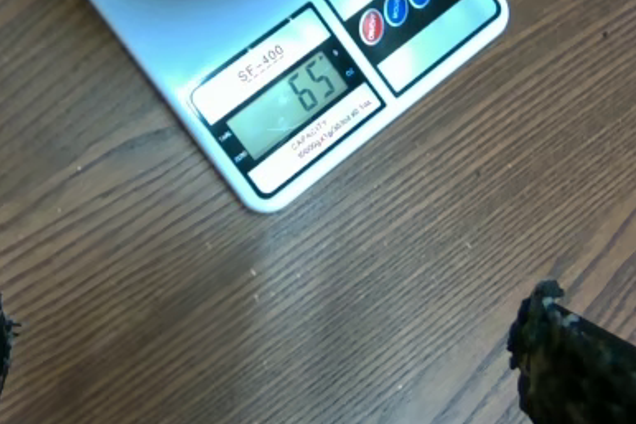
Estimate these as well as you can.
Q1. Sideways move to line up with the scale at pixel (290,50), please.
A1. right by 0.9 centimeters

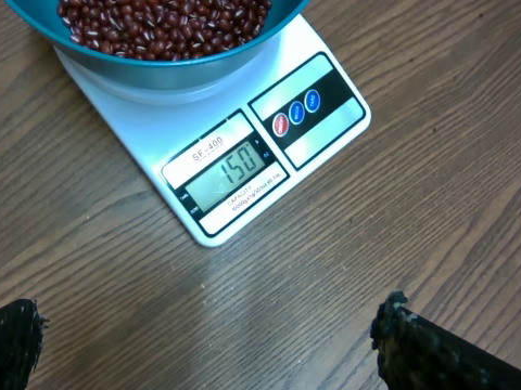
Q2. Sideways move to line up with the small white rectangular scale at pixel (227,141), please.
A2. right by 0.9 centimeters

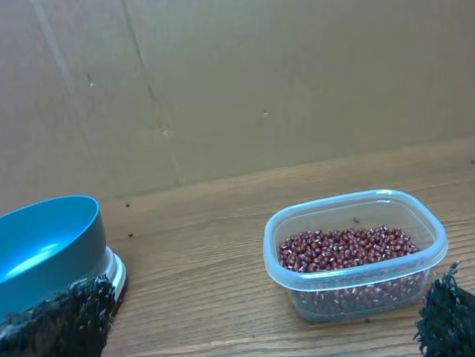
Q3. Sideways move to line up with the bowl at pixel (367,209), please.
A3. right by 10.2 centimeters

